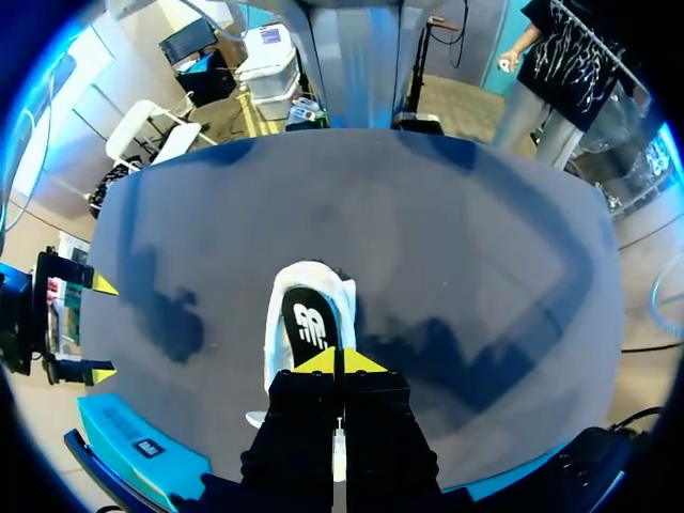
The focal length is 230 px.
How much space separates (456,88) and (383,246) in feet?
7.046

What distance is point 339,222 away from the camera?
326mm

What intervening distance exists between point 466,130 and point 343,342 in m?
1.738

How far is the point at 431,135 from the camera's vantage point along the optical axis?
355 mm

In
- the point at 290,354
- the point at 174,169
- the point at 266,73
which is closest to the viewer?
the point at 290,354

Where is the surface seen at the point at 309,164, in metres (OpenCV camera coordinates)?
(-0.053, -0.167, 0.359)

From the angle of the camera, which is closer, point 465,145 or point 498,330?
point 498,330

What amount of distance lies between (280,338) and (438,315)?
204 mm

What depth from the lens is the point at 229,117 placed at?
1.529m

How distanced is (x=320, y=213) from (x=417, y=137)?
23.5cm

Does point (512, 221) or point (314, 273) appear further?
point (512, 221)

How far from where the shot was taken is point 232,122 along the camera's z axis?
58.83 inches

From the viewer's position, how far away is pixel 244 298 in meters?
0.310

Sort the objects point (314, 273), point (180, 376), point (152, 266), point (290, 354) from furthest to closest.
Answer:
point (152, 266)
point (180, 376)
point (290, 354)
point (314, 273)

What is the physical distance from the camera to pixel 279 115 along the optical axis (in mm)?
1381

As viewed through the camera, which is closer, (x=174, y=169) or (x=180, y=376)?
(x=180, y=376)

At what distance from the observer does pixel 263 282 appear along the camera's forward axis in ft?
1.030

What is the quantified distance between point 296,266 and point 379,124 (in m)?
0.707

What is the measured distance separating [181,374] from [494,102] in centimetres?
262.8

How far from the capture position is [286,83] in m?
1.166

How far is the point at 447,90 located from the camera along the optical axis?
1.387 m

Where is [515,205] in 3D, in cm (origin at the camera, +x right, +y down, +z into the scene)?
(31.5, -10.0, 30.7)

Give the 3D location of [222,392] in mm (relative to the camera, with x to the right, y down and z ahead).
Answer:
(-183, 205, 275)
